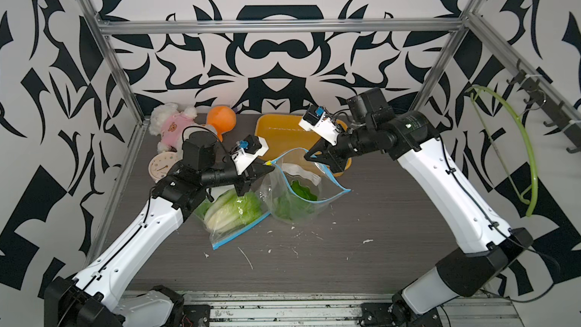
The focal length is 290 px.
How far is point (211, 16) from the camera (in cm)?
94.2
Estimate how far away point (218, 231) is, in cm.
83.0
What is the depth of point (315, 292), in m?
0.803
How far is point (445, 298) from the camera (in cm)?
54.1
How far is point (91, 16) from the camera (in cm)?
90.9
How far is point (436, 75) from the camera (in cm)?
110.0
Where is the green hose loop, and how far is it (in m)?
(533, 190), 0.675 m
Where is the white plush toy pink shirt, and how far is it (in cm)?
(169, 122), 108.6 cm
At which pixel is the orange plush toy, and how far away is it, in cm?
(222, 118), 112.2 cm
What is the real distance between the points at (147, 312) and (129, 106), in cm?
85.6
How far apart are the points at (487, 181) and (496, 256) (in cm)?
58.1
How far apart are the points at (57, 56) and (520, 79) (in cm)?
120.7
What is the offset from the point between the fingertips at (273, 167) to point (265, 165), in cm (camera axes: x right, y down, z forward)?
-2.0, -0.7, -2.7
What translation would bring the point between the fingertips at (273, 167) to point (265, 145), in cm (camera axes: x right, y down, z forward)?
-2.0, -5.4, -8.9
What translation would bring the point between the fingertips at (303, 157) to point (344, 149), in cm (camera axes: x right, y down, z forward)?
7.4, -2.0, -9.7
